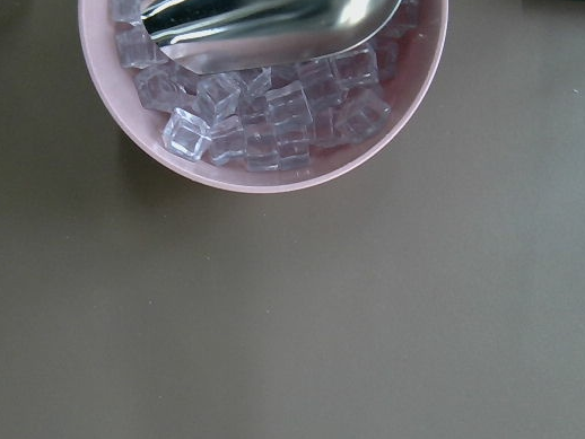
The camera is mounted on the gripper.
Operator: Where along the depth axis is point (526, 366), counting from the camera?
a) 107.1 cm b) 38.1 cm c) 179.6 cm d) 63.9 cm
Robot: b
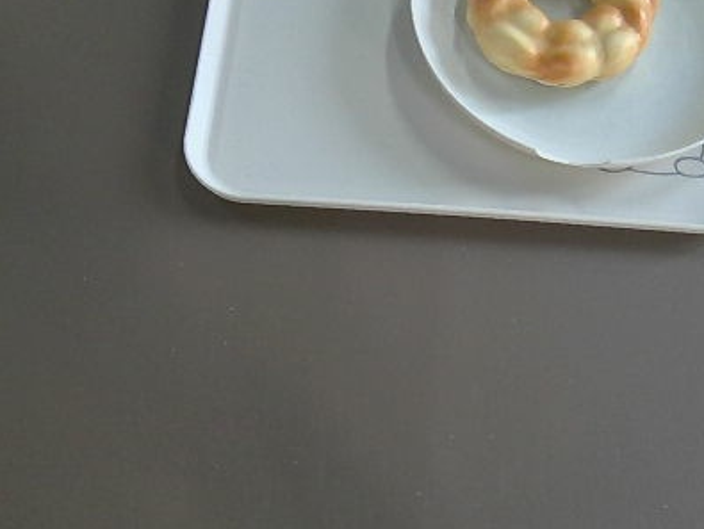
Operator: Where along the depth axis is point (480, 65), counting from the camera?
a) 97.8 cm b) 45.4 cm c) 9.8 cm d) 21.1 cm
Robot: b
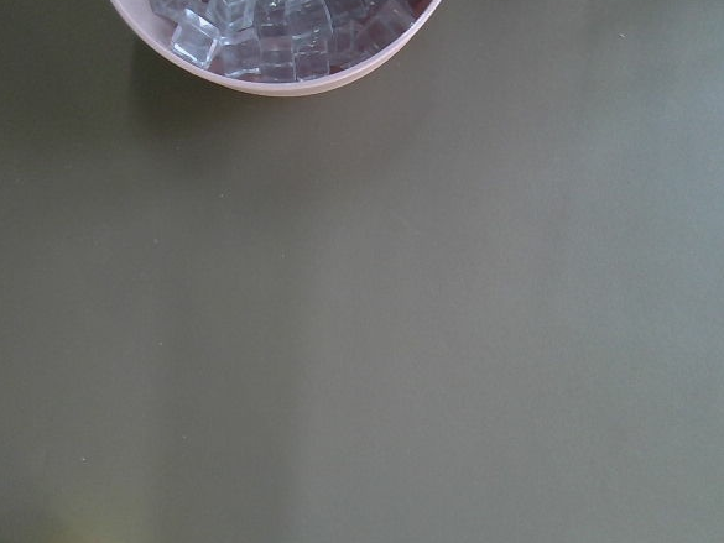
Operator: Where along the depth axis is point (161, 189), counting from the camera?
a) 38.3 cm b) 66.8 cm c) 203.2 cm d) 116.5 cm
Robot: a
